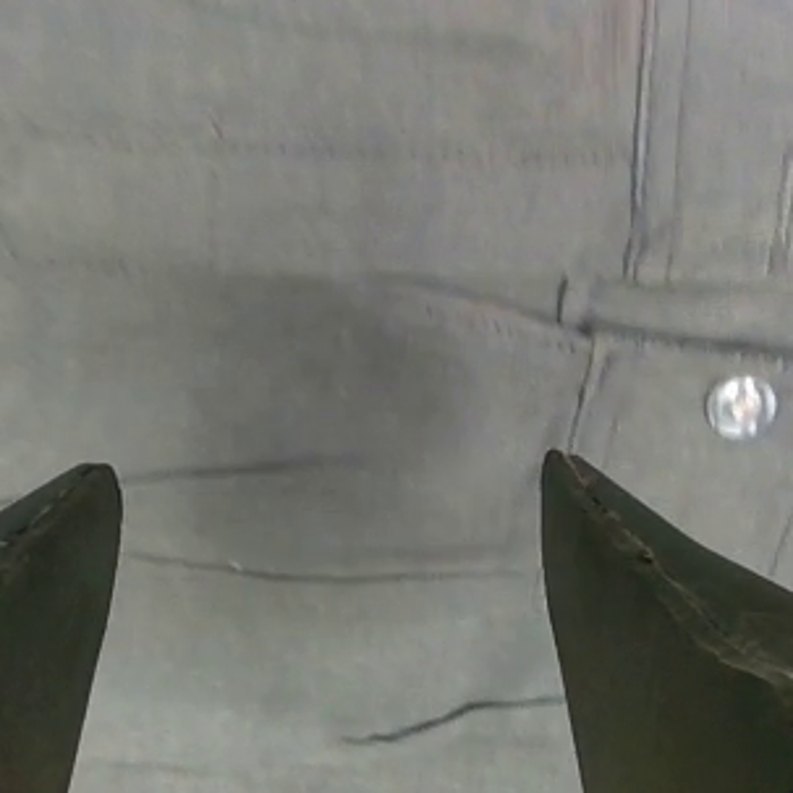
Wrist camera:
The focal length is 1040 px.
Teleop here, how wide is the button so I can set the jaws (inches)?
approx. 0.6 inches
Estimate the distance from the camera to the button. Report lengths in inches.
approx. 7.9 inches
